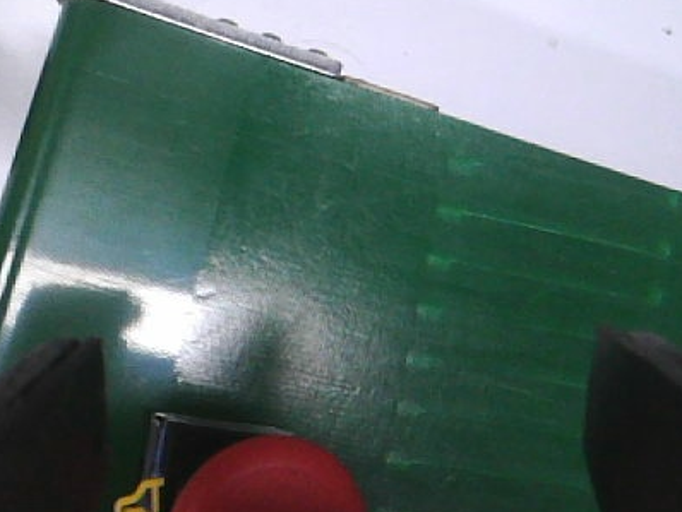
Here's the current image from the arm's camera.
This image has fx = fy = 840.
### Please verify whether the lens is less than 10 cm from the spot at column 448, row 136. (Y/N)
N

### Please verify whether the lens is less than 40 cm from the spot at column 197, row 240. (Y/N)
Y

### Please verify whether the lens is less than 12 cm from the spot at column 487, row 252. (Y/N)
N

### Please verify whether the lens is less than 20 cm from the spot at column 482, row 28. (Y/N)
N

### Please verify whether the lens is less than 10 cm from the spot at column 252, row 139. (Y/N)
N

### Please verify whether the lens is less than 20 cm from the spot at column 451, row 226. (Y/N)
N

